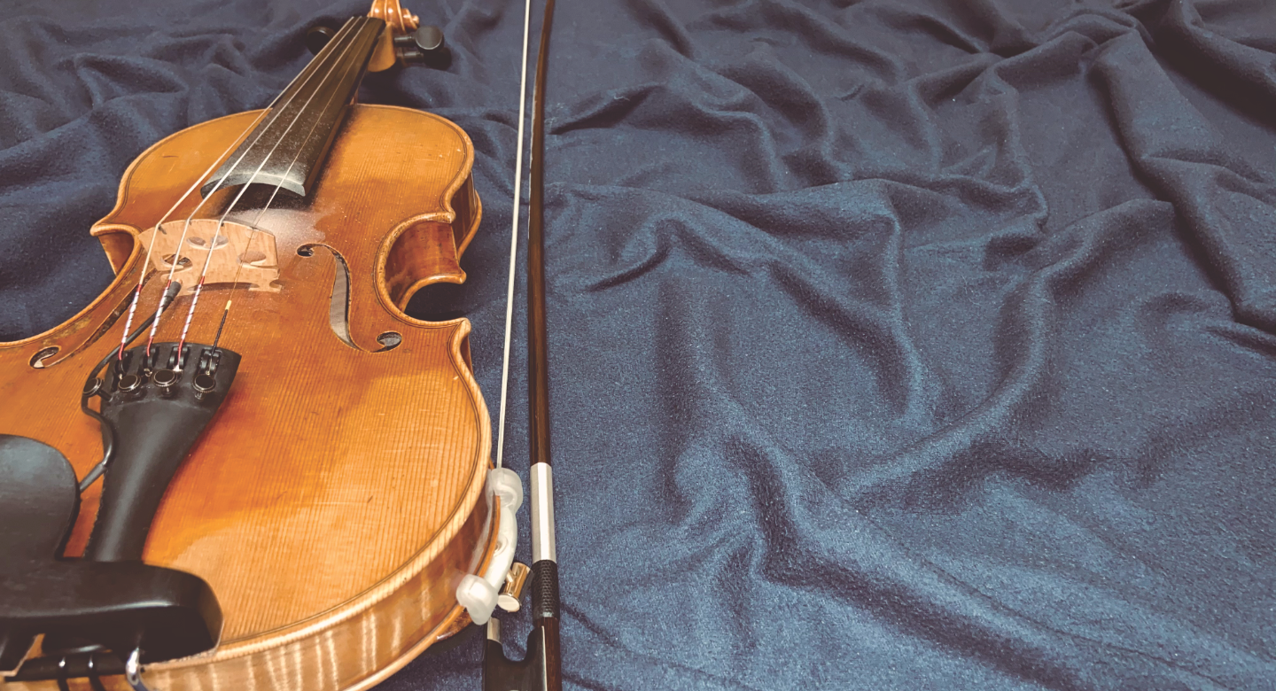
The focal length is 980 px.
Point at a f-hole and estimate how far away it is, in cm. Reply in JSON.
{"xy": [337, 295], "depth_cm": 31.0}
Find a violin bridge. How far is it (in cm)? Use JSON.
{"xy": [223, 249], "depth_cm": 30.8}
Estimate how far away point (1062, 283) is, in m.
0.39
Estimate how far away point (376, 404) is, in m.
0.26
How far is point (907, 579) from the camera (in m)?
0.29
